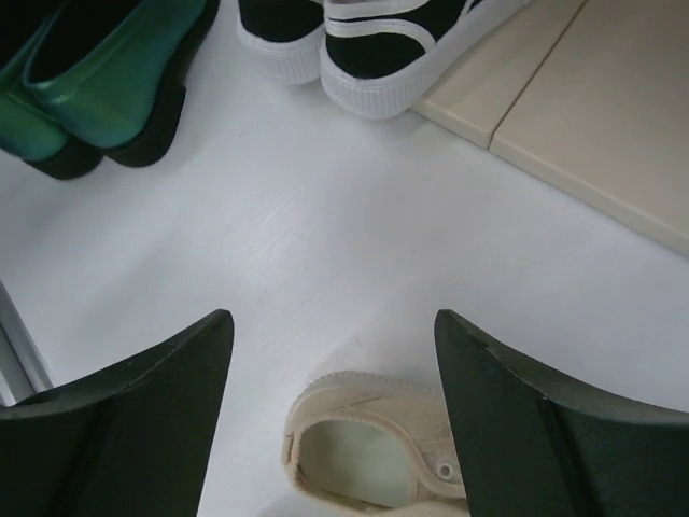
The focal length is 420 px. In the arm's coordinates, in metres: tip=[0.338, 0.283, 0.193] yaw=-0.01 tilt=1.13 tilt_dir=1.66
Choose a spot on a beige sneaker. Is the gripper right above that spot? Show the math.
Beige sneaker: at (369, 447)
Going straight down, the gripper lands at: (384, 345)
Gap right in the image ≈ -0.002 m
Gap up in the image ≈ -0.061 m
Image right, in the arm's axes = (cos(yaw), sin(yaw)) = (cos(-0.01), sin(-0.01)) = (1.000, -0.010)
Image up, in the arm's axes = (-sin(yaw), cos(yaw)) = (0.010, 1.000)
Move = gap right · image right + gap up · image up = -0.002 · (1.000, -0.010) + (-0.061) · (0.010, 1.000) = (-0.003, -0.061) m
Target = tip + move = (0.338, 0.283) + (-0.003, -0.061) = (0.335, 0.222) m
Length of the move = √((-0.003)² + (-0.061)²) = 0.061 m
Lined up (within 0.02 m)? 0.061 ≥ 0.02, so no
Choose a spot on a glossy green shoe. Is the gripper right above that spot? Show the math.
Glossy green shoe: at (109, 65)
Going straight down, the gripper lands at: (384, 345)
Gap right in the image ≈ -0.198 m
Gap up in the image ≈ 0.208 m
Image right, in the arm's axes = (cos(yaw), sin(yaw)) = (cos(-0.01), sin(-0.01)) = (1.000, -0.010)
Image up, in the arm's axes = (-sin(yaw), cos(yaw)) = (0.010, 1.000)
Move = gap right · image right + gap up · image up = -0.198 · (1.000, -0.010) + 0.208 · (0.010, 1.000) = (-0.196, 0.210) m
Target = tip + move = (0.338, 0.283) + (-0.196, 0.210) = (0.142, 0.493) m
Length of the move = √((-0.196)² + 0.210²) = 0.287 m
Lined up (within 0.02 m)? 0.287 ≥ 0.02, so no
